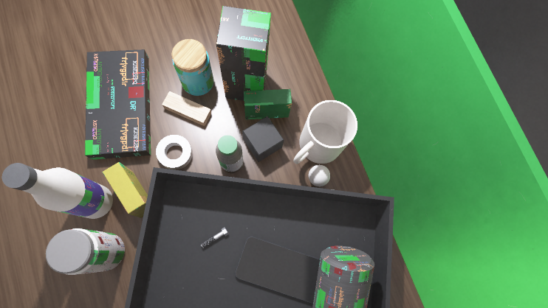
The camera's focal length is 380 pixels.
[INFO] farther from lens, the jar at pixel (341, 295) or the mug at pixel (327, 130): mug
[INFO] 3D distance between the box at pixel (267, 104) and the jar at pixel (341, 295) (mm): 334
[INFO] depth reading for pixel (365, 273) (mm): 551
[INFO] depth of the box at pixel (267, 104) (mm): 666
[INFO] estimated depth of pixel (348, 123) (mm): 664
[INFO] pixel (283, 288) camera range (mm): 648
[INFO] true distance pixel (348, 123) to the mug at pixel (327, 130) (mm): 73
